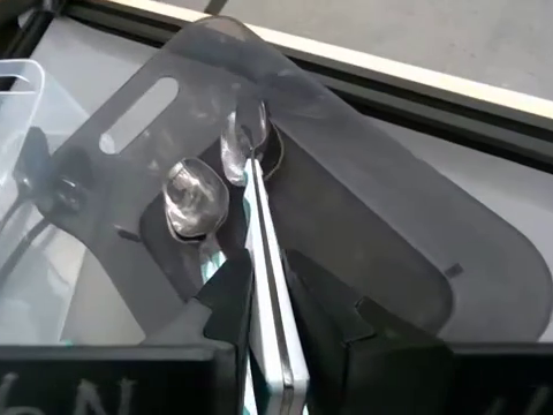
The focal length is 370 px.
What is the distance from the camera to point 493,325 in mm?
187

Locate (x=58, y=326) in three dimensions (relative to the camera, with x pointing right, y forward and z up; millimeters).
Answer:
(-151, 245, -83)

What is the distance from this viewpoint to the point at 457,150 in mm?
220

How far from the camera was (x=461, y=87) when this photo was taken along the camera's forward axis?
0.699 ft

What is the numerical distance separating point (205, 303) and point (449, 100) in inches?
7.74

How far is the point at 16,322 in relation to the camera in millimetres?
252

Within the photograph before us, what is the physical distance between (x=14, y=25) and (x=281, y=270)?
399mm

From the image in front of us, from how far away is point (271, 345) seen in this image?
0.072m

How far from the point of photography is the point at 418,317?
0.187m

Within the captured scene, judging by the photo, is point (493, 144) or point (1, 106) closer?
point (493, 144)

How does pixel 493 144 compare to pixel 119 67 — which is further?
pixel 119 67

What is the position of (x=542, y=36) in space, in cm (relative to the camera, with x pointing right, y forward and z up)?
(53.0, 79.9, 34.4)

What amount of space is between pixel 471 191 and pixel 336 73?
0.348 ft

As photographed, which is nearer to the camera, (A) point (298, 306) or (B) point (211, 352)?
(B) point (211, 352)

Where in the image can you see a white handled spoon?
(258,219)

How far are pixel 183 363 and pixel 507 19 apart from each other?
101.4 centimetres

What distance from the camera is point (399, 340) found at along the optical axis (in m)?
0.063

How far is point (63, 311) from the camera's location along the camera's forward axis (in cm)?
24.7
